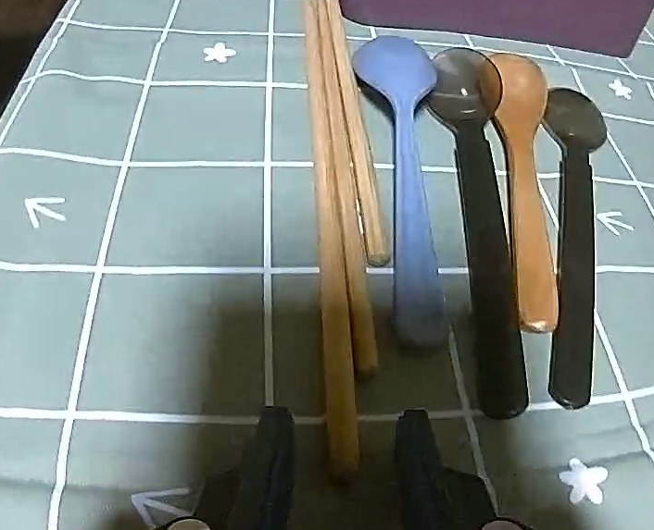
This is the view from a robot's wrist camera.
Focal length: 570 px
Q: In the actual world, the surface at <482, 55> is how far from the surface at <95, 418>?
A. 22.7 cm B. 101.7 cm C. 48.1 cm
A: A. 22.7 cm
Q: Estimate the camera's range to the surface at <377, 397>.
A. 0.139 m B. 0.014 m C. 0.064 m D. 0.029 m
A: A. 0.139 m
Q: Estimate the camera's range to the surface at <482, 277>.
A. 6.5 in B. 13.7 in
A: A. 6.5 in
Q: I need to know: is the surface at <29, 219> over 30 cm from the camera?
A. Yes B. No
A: B. No
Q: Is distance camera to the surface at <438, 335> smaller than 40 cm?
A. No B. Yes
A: B. Yes
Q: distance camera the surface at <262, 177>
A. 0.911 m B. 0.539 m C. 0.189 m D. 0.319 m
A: C. 0.189 m
